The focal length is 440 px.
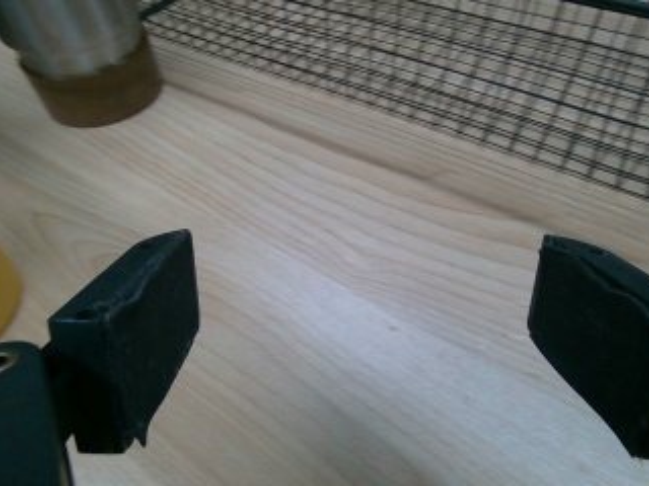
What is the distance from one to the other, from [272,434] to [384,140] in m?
0.152

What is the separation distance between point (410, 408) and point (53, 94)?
234 mm

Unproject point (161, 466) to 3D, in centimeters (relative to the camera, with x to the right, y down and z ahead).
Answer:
(-5.1, 7.1, 13.9)

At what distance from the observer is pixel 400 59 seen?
275 millimetres

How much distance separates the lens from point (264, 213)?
0.202 m

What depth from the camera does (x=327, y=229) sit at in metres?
0.195

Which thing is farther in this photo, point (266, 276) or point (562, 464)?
point (266, 276)

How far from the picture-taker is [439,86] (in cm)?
25.5

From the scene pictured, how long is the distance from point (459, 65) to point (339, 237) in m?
0.152

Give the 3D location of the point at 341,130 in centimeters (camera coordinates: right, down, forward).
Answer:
(0.9, -6.0, 23.6)

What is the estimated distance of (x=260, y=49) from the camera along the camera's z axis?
0.289 metres

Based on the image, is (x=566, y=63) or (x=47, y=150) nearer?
(x=47, y=150)

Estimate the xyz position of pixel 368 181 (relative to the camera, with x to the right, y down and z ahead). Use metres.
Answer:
(0.021, -0.030, 0.212)

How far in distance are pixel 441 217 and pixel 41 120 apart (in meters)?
0.230

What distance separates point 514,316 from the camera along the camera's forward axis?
16.6cm

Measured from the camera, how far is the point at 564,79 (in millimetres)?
257

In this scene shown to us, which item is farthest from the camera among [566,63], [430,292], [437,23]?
[437,23]

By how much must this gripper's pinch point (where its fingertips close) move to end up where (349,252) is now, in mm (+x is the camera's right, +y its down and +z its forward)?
(1, -3, 75)

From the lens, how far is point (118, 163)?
0.227m

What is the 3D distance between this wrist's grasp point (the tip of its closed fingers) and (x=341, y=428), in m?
0.063

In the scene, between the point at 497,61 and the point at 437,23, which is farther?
the point at 437,23

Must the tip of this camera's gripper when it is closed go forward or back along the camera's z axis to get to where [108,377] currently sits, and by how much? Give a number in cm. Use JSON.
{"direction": "back", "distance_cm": 5.0}

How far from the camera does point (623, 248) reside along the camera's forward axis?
183 mm

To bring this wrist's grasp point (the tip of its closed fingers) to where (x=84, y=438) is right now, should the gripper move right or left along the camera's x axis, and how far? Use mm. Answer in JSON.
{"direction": "left", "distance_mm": 46}

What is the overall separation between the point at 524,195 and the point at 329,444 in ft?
0.459

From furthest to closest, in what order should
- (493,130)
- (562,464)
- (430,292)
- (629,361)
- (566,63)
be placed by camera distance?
(566,63) > (493,130) > (430,292) > (562,464) > (629,361)

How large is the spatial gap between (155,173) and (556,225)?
0.627 feet
